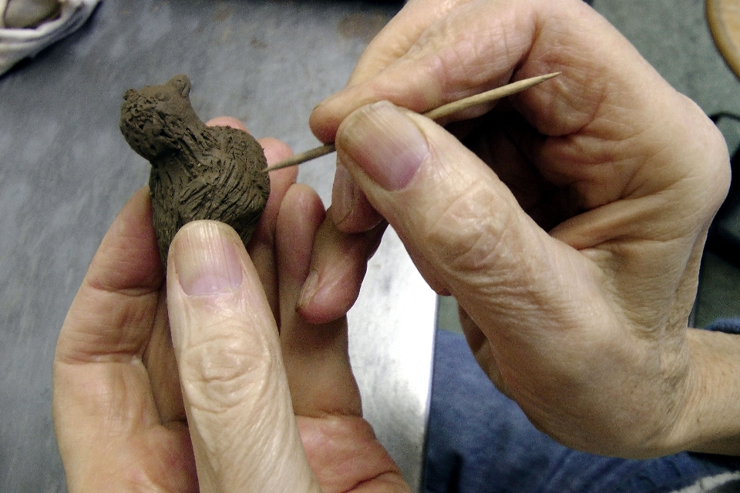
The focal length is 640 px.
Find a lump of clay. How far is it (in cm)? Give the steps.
Position in the image: (194, 162)
Edge pixels: (132, 90), (251, 235)
Size in the image = sqrt((251 - 132)^2 + (235 - 90)^2) = 188 px
Physical size ≈ 4.4 cm
Distance = focal length * physical size / size in the image = 640 * 4.4 / 188 = 15.0 cm
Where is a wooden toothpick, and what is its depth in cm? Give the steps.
Position in the image: (431, 115)
Edge pixels: (264, 171), (558, 72)
Size in the image = sqrt((558 - 264)^2 + (171 - 72)^2) = 310 px
Physical size ≈ 6.2 cm
Distance = focal length * physical size / size in the image = 640 * 6.2 / 310 = 12.8 cm
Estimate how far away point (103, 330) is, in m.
0.164
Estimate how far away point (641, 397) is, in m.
0.138
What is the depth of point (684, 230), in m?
0.126
